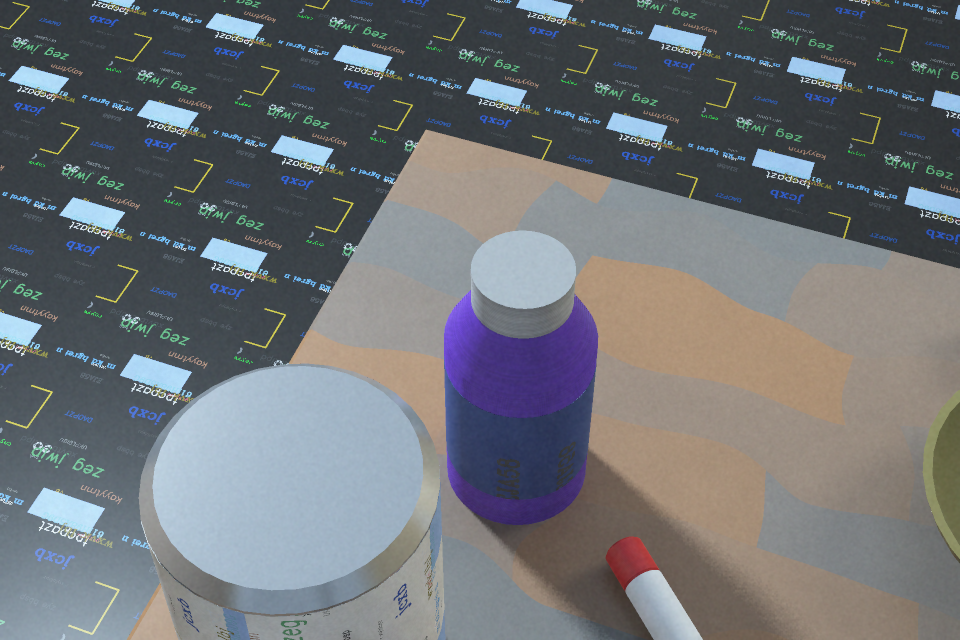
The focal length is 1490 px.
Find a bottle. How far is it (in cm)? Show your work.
Location: (519, 381)
Edges: (445, 378), (594, 378)
Apparent size = 594 - 445 = 149 px
Actual size ≈ 4.4 cm
Depth = focal length * actual size / apparent size = 1490 * 4.4 / 149 = 44.0 cm
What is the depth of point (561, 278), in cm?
42.2
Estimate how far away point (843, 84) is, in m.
1.69
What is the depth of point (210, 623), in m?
0.36
